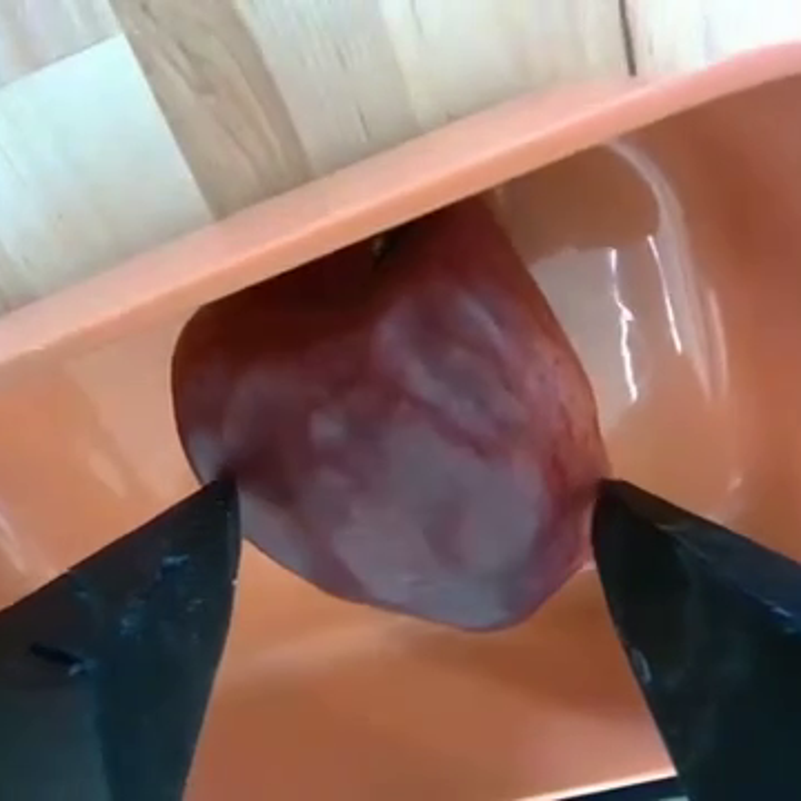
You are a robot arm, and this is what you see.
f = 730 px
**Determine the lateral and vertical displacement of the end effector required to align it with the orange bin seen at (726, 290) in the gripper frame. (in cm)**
6.0cm right, 2.6cm up

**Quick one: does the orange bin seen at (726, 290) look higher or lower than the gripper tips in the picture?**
higher

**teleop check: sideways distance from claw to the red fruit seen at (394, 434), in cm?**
0.6cm left

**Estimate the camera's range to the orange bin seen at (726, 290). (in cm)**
14.1cm

